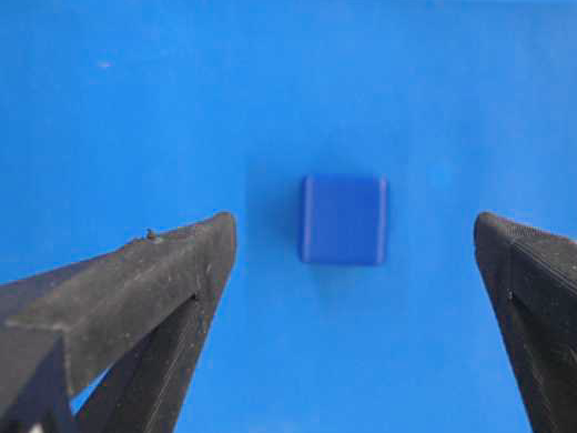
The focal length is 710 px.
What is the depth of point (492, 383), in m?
0.354
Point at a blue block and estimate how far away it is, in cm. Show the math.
Position in the image: (344, 220)
Edges: (343, 174), (343, 264)
Span in pixels = 264 - 174 = 90 px
Physical span ≈ 4.0 cm
Depth = focal length × physical span / span in pixels = 710 × 4.0 / 90 = 31.6 cm
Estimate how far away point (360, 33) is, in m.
0.356
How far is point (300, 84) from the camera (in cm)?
35.5
